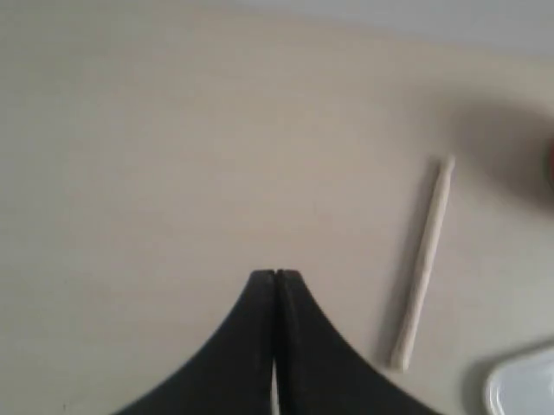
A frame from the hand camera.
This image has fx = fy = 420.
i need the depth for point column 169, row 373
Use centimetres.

About 33.9 centimetres

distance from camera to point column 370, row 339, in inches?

About 14.6 inches

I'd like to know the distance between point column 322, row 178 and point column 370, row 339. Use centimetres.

About 15.2 centimetres

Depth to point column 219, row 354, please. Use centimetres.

About 7.5 centimetres

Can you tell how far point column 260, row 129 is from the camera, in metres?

About 0.427 metres

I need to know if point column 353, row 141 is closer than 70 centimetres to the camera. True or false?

True

